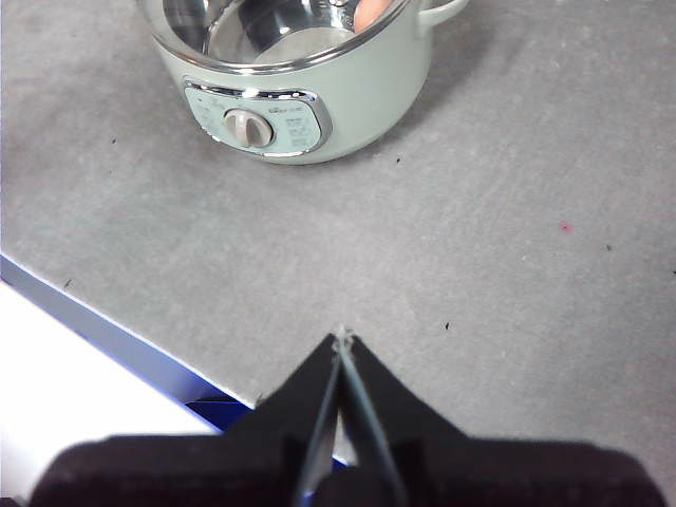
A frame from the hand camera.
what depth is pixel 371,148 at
46.2 cm
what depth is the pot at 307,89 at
35.2 cm
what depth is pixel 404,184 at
44.2 cm
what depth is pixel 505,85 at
47.0 cm
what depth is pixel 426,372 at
37.4 cm
